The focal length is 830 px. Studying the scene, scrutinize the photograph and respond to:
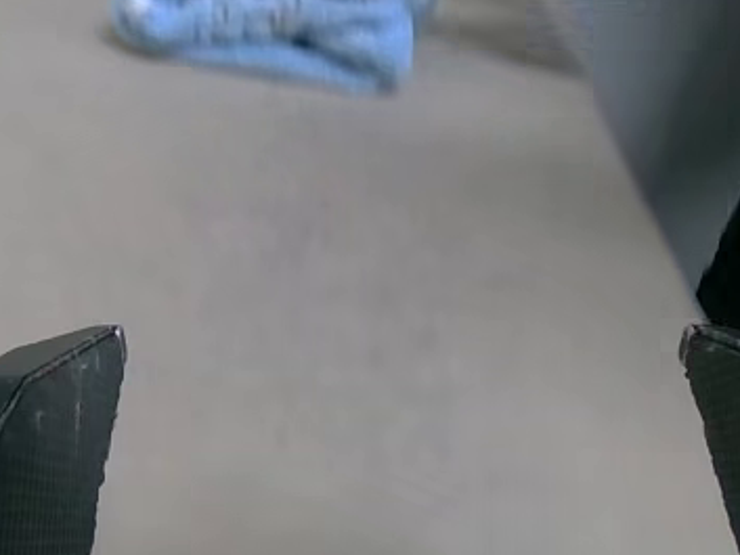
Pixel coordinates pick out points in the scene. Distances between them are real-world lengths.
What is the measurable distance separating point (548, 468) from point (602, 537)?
0.023 meters

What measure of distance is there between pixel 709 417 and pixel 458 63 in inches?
14.20

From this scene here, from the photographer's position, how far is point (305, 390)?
0.225 metres

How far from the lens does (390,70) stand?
0.406m

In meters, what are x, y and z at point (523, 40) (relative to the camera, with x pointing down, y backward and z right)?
(-0.135, -0.478, 0.087)

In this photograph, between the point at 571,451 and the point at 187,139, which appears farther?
the point at 187,139

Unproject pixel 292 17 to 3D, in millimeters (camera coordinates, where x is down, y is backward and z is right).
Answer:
(-127, -403, -38)

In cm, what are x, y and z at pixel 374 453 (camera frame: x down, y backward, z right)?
(4.4, -20.9, 0.1)

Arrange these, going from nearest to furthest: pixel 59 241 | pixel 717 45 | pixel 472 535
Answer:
1. pixel 472 535
2. pixel 59 241
3. pixel 717 45

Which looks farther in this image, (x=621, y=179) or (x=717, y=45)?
(x=717, y=45)

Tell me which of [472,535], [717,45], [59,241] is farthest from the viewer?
[717,45]

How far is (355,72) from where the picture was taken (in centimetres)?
40.8

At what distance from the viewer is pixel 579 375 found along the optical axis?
245 millimetres

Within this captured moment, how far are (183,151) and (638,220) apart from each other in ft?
0.590

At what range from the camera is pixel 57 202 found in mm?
286

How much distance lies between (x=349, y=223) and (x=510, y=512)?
130 millimetres

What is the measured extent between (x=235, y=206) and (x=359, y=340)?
8.2 centimetres

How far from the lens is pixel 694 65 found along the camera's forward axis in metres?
0.775

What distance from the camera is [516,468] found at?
0.211 m

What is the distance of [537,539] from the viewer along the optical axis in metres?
0.193

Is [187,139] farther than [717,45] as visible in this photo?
No

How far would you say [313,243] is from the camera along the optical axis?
0.284 metres

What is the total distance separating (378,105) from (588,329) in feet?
0.548
